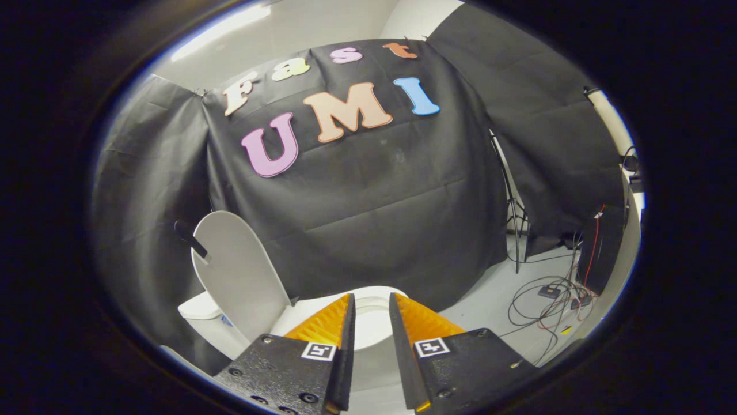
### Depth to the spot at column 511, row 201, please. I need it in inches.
30.5 in.

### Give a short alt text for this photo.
Fisheye gripper view of a toilet and black curtains

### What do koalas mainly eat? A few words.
Eucalyptus leaves

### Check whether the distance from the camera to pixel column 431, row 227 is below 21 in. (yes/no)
No.

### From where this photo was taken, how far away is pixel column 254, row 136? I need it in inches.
27.3 in.

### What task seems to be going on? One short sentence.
A two-jaw gripper seems to be reaching toward a white toilet with its lid up.

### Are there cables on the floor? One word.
Yes

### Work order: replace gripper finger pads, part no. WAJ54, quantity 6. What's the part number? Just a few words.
WAJ54

